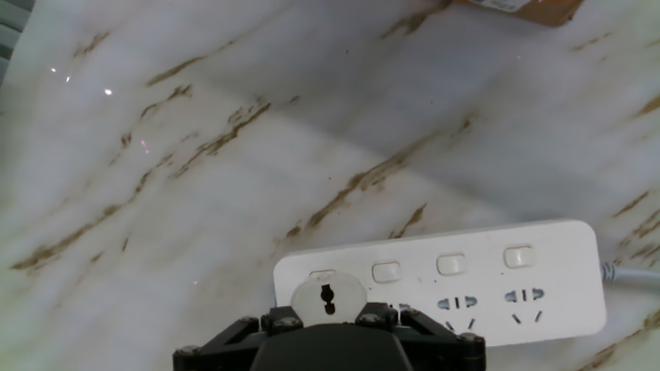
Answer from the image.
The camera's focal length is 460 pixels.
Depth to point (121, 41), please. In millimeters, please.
351 millimeters or so.
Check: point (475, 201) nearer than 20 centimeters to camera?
No
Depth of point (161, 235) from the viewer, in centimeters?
I'd say 34.7 centimeters.
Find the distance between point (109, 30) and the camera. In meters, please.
Its depth is about 0.352 meters.
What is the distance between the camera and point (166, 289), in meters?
0.347 meters from the camera.
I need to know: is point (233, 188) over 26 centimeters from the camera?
Yes
